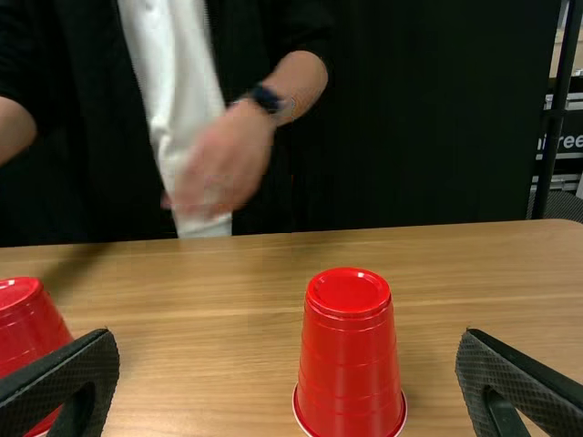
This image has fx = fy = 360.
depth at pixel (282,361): 36 cm.
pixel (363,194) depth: 85 cm.
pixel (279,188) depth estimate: 67 cm.
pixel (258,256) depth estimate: 57 cm.
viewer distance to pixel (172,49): 54 cm.
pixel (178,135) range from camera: 58 cm.
